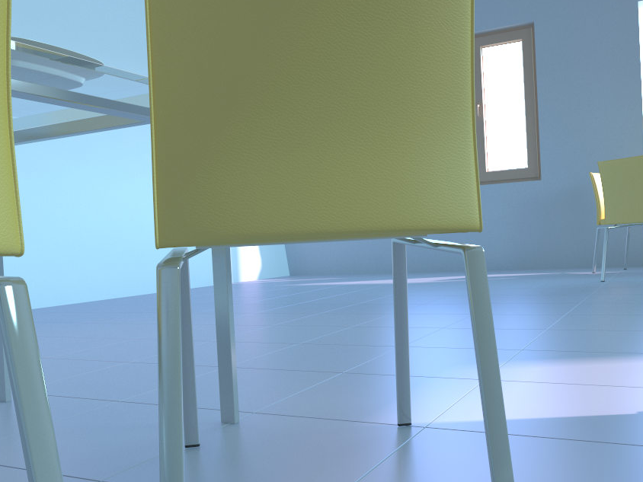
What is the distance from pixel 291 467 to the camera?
98 cm

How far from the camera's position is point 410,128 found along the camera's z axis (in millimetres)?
735

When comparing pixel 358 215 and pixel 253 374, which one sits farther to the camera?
pixel 253 374

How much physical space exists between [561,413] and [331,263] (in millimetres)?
5100

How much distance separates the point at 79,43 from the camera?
4.68m

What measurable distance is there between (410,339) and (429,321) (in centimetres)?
44

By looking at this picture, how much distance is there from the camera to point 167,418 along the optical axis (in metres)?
0.69

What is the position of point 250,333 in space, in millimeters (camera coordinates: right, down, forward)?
(-262, 339, 2490)

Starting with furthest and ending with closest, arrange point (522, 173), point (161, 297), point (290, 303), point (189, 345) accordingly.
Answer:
1. point (522, 173)
2. point (290, 303)
3. point (189, 345)
4. point (161, 297)

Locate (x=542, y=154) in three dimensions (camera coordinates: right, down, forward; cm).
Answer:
(176, -69, 533)

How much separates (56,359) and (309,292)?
2.31m

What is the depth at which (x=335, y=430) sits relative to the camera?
116 cm

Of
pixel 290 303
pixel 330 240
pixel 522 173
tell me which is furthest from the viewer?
pixel 522 173

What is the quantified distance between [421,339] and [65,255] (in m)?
2.98

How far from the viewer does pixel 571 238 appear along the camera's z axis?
525 cm

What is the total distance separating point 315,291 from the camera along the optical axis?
4.35 meters

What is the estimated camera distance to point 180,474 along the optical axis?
678mm

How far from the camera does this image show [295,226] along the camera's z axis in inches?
27.9

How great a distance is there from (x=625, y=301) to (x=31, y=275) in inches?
131

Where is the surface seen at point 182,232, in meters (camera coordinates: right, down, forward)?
(-0.14, -0.01, 0.71)

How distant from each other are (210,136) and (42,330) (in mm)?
2562

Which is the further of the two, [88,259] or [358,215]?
[88,259]

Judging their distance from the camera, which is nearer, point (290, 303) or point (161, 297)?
point (161, 297)
